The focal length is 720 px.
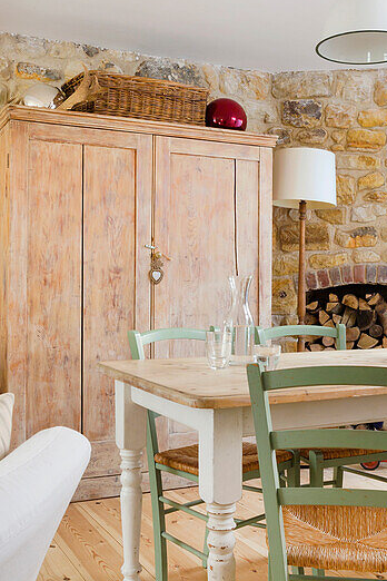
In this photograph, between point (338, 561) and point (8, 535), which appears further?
point (338, 561)

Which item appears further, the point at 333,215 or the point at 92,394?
the point at 333,215

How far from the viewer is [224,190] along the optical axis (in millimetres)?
4017

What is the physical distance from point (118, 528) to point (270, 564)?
5.70ft

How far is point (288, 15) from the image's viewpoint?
3740 mm

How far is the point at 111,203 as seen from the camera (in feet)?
12.3

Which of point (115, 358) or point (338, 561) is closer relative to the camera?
point (338, 561)

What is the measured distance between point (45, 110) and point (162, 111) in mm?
650

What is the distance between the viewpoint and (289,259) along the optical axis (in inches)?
182

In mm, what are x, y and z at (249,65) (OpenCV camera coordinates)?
(364, -1446, 4598)

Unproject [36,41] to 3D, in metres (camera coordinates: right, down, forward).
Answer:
(-0.89, -1.41, 4.14)

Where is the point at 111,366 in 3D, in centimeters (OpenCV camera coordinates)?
(-27, 25, 242)

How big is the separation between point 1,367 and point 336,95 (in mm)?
2664

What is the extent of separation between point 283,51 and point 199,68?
0.56 meters

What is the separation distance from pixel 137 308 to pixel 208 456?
2056 mm

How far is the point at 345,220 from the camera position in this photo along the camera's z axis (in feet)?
15.0

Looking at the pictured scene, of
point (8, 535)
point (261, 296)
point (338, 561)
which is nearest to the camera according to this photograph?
point (8, 535)

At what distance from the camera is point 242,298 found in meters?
2.34

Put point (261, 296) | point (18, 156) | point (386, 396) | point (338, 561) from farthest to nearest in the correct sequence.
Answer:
point (261, 296) > point (18, 156) > point (386, 396) > point (338, 561)

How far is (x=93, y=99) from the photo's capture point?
12.2ft

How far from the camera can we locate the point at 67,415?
11.9 feet

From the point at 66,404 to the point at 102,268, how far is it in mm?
704

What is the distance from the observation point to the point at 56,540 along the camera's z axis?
3059mm
